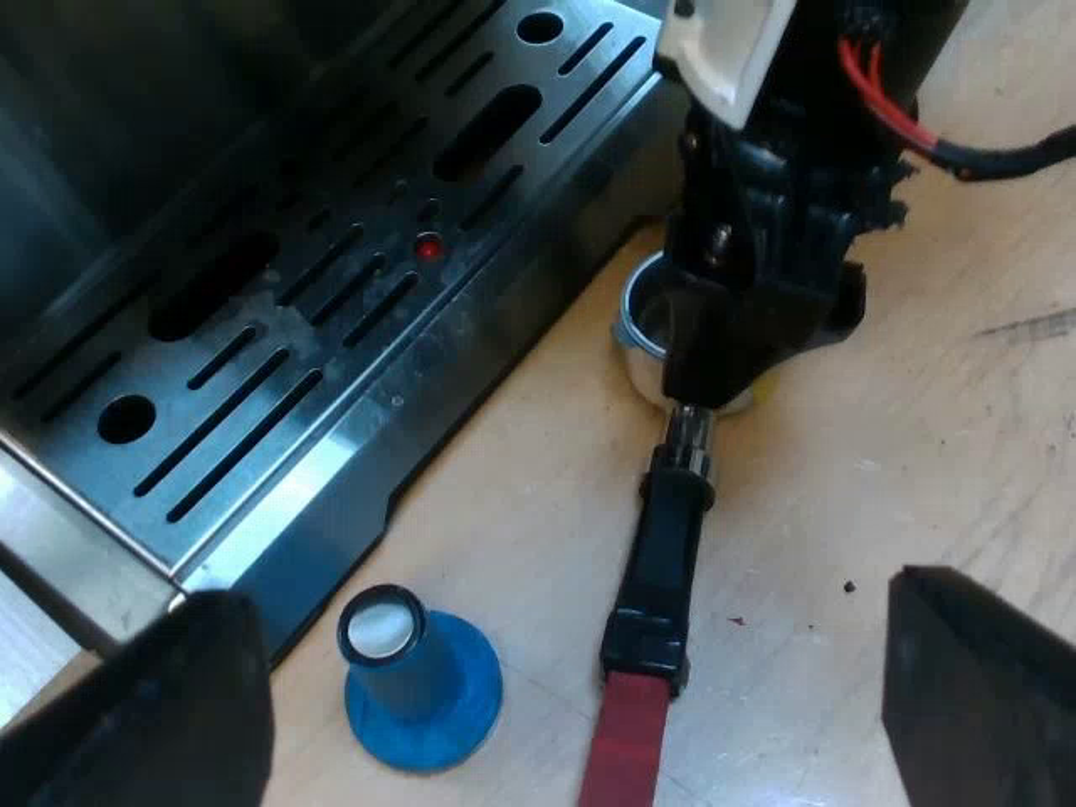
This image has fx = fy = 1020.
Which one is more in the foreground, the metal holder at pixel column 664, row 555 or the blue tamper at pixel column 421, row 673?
blue tamper

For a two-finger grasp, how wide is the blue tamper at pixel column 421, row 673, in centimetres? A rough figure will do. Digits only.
5

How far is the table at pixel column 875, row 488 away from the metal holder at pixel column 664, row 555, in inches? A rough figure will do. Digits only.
3

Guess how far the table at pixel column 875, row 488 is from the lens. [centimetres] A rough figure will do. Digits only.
36

